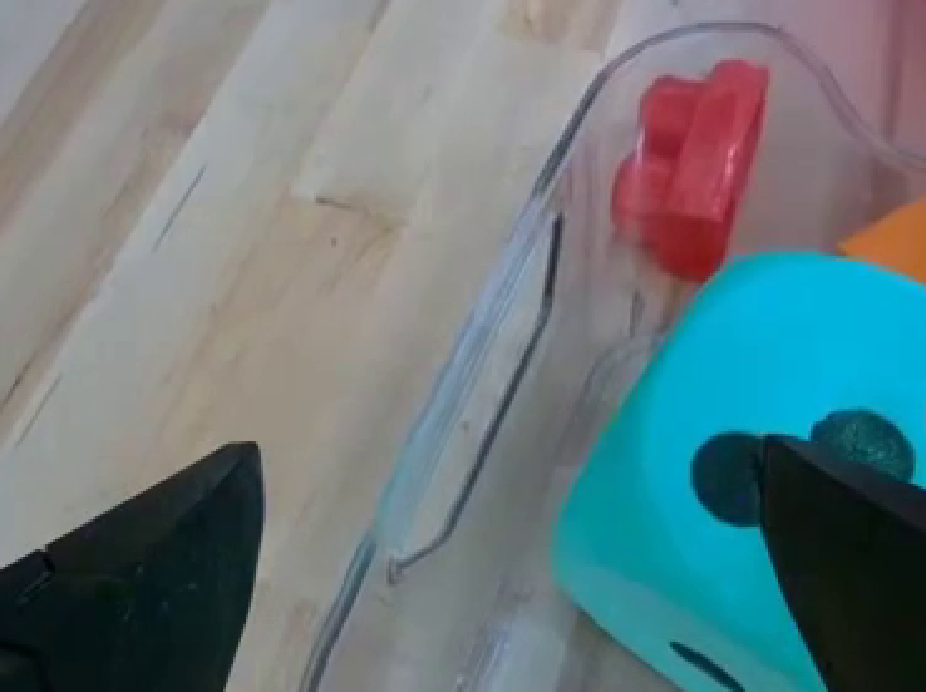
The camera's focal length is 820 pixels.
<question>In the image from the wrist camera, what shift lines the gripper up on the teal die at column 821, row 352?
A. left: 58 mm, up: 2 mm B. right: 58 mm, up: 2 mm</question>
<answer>B. right: 58 mm, up: 2 mm</answer>
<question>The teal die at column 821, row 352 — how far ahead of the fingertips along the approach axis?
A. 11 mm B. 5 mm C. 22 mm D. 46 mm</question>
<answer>D. 46 mm</answer>
